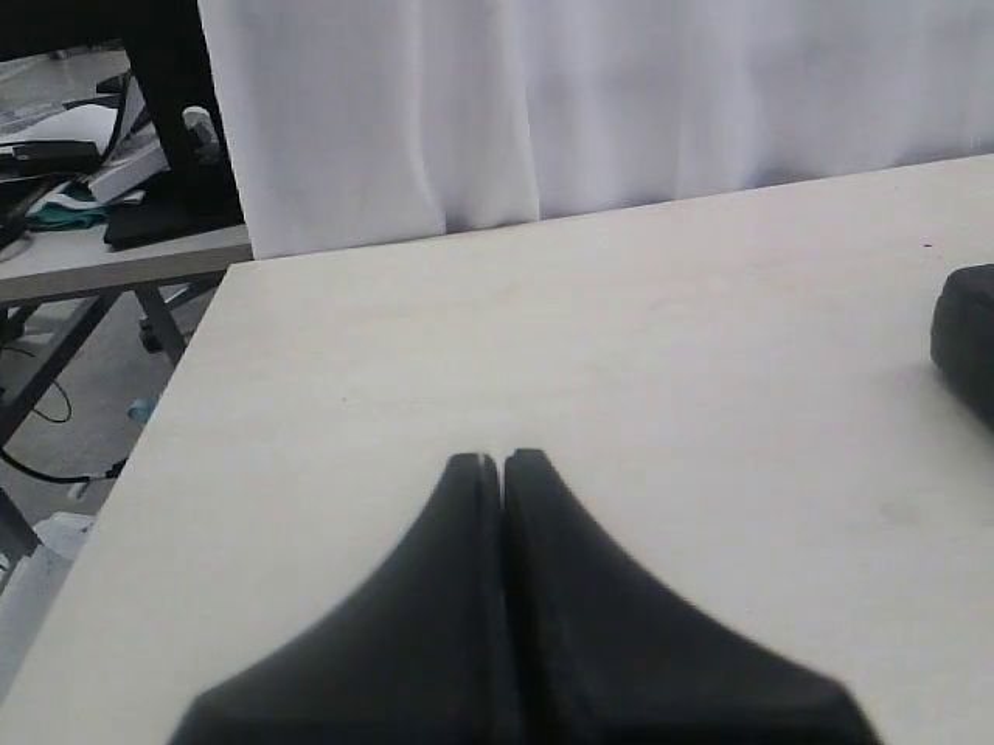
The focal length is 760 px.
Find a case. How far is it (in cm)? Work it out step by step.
Pixel: (966, 332)
Opposite edges: (962, 269), (962, 402)
Apparent size = 402 - 269 = 133 px
Physical size ≈ 7.4 cm
Depth = focal length × physical size / apparent size = 760 × 7.4 / 133 = 42.3 cm
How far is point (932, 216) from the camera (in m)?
0.60
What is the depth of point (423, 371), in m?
0.51
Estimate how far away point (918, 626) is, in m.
0.30
